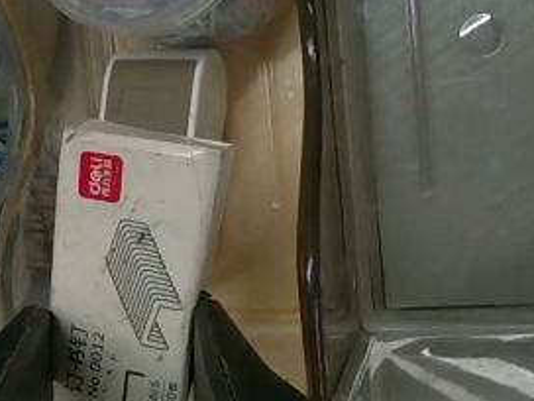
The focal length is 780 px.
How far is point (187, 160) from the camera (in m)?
0.13
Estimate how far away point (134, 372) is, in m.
0.14
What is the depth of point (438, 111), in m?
0.20
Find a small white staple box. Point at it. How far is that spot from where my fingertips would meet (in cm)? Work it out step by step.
Where the fingertips would meet: at (125, 320), depth ≈ 14.9 cm
Small white staple box: at (138, 193), depth ≈ 13.7 cm
Forward = object depth − fingertip depth = 13.7 − 14.9 = -1.2 cm
Right of the fingertips ≈ 0.3 cm
Down from the fingertips ≈ -2.4 cm
Total distance = √(forward² + right² + down²) = √((-1.2)² + 0.3² + (-2.4)²) = 2.7 cm
